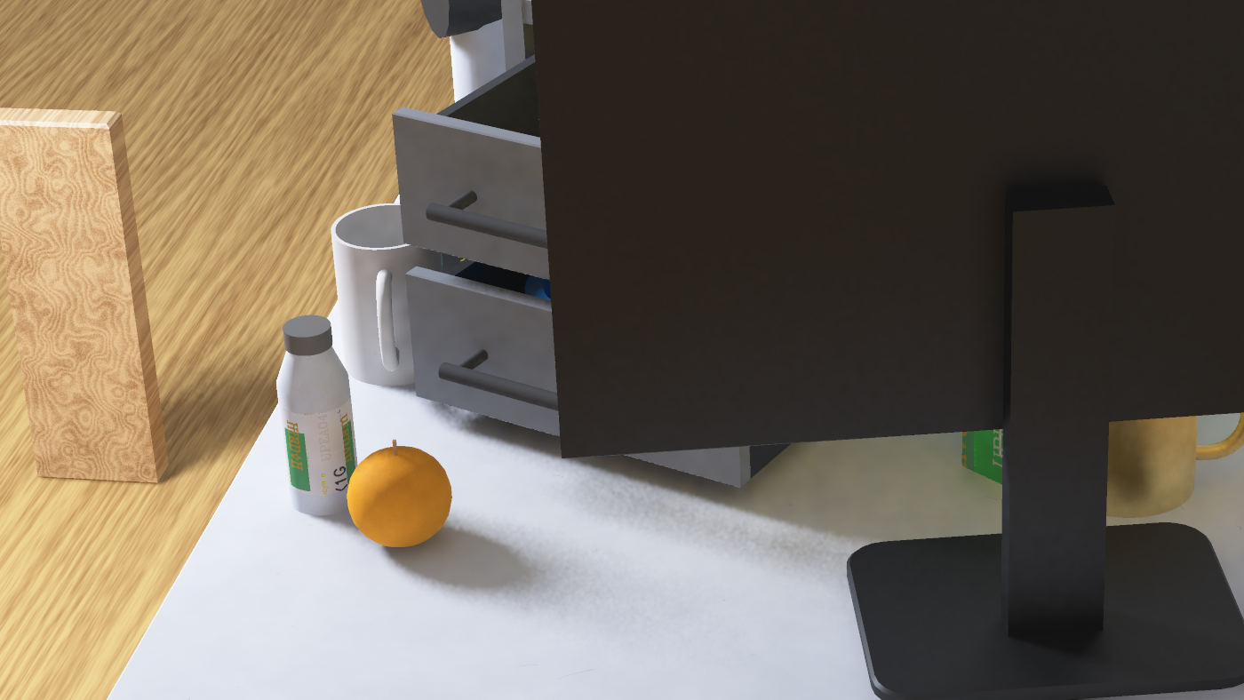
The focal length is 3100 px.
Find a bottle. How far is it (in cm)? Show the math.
Position in the image: (315, 418)
Edge pixels: (305, 315), (326, 515)
Size in pixels = sqrt((326 - 305)^2 + (515 - 315)^2) = 201 px
Physical size ≈ 13.0 cm
Distance from the camera = focal length * physical size / size in pixels = 3100 * 13.0 / 201 = 200.5 cm
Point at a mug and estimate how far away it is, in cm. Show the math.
Position in the image: (376, 292)
Edge pixels: (382, 203), (400, 384)
Size in pixels = sqrt((400 - 382)^2 + (384 - 203)^2) = 182 px
Physical size ≈ 12.6 cm
Distance from the camera = focal length * physical size / size in pixels = 3100 * 12.6 / 182 = 214.6 cm
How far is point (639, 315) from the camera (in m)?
1.70
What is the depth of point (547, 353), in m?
1.97
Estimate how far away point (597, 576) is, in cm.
187.7
